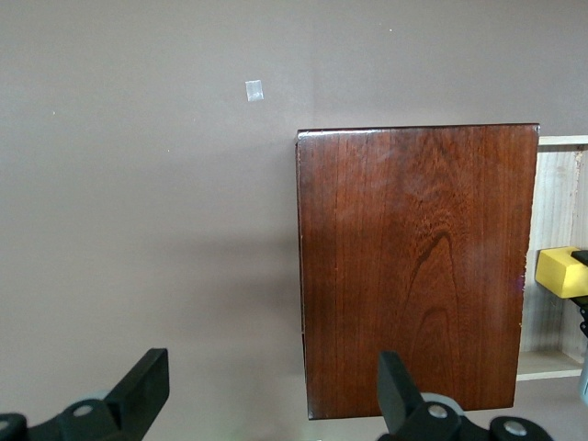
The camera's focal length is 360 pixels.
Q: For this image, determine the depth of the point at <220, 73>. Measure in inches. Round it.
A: Roughly 21 in.
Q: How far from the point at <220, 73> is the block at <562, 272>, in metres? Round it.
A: Roughly 0.55 m.
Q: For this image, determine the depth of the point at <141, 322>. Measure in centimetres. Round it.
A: Roughly 61 cm.
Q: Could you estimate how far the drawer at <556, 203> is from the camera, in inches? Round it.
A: Roughly 19 in.
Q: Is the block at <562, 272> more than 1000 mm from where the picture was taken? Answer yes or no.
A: No.
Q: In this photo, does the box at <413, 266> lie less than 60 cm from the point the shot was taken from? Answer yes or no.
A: Yes.
